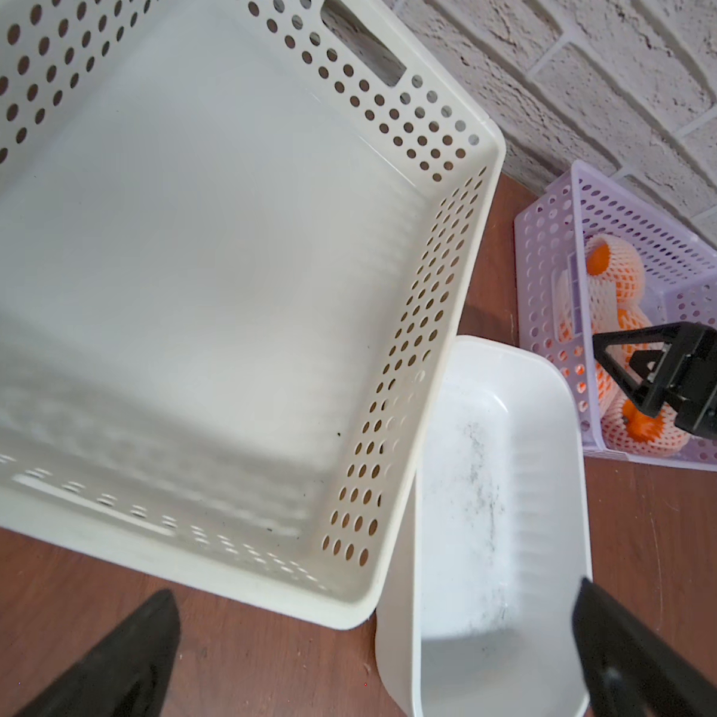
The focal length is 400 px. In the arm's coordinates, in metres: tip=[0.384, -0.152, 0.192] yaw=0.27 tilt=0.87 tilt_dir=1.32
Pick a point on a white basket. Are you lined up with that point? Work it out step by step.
White basket: pixel (131, 354)
Spot straight below the gripper: (232, 530)
Gap right in the picture ≈ -0.063 m
Gap up in the picture ≈ 0.093 m
Picture right, in the arm's axes = (cos(yaw), sin(yaw)) = (cos(0.27), sin(0.27)) = (0.964, 0.267)
Picture up, in the arm's axes = (-sin(yaw), cos(yaw)) = (-0.267, 0.964)
Move = gap right × picture right + gap up × picture up = -0.063 × (0.964, 0.267) + 0.093 × (-0.267, 0.964) = (-0.086, 0.073) m
Goal = tip + move = (0.384, -0.152) + (-0.086, 0.073) = (0.298, -0.079) m
Distance to move = √((-0.086)² + 0.073²) = 0.113 m
Lined up (within 0.02 m)? 0.113 ≥ 0.02, so no
